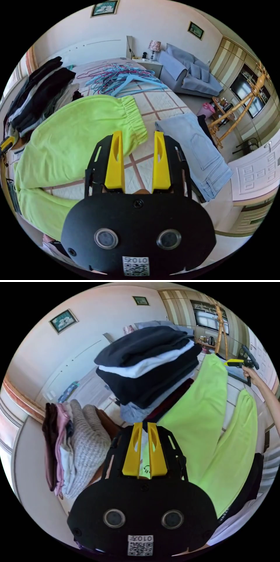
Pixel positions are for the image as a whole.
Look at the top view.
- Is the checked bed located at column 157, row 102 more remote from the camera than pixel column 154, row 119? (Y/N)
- Y.
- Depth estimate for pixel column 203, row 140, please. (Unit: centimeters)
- ~27.9 cm.
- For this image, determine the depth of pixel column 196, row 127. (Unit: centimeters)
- ~30.8 cm.
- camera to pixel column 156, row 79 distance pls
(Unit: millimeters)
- ~480 mm.
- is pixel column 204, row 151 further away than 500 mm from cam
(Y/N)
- N.
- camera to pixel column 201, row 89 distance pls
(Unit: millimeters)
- ~1173 mm.
